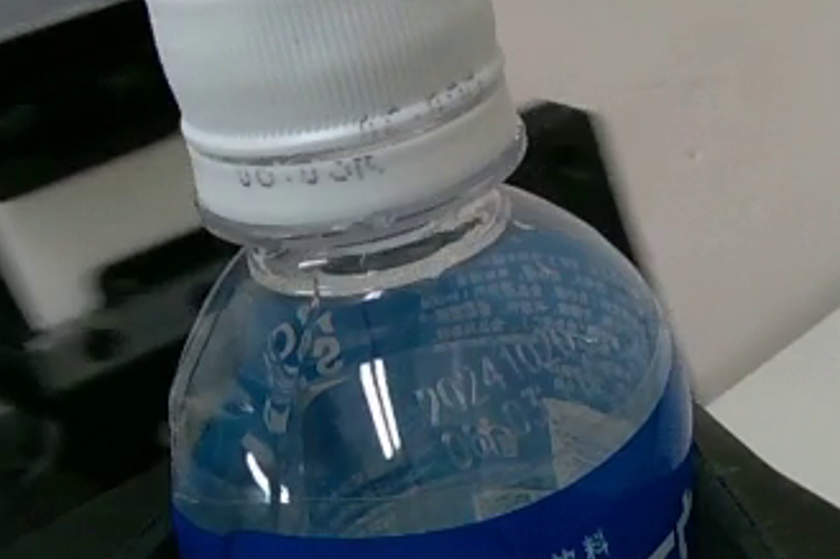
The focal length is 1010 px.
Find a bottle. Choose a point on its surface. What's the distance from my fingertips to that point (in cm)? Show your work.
Where the fingertips would meet: pixel (475, 405), depth ≈ 14.9 cm
Bottle: pixel (435, 409), depth ≈ 8.6 cm
Ahead = object depth - fingertip depth = 8.6 - 14.9 = -6.3 cm
Right of the fingertips ≈ -0.1 cm
Down from the fingertips ≈ -0.8 cm
Total distance = sqrt(ahead^2 + right^2 + down^2) = sqrt((-6.3)^2 + (-0.1)^2 + (-0.8)^2) = 6.4 cm
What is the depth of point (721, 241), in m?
0.733
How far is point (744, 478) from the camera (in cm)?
10.3
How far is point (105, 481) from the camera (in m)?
0.162
